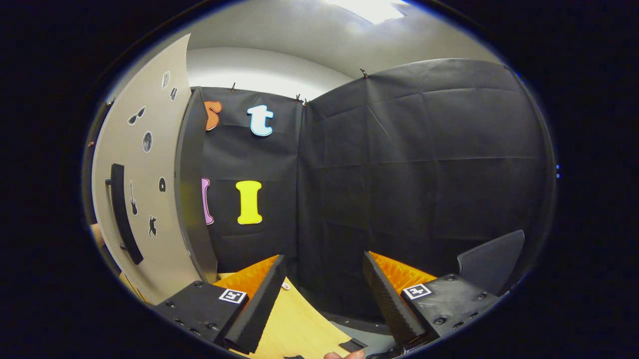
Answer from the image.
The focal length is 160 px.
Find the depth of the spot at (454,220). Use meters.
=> It's about 0.433 m away.
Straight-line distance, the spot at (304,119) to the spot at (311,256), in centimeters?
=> Approximately 114.0 cm.
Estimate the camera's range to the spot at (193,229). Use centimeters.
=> Estimated at 37.8 cm.
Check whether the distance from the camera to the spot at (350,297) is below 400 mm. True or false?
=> false
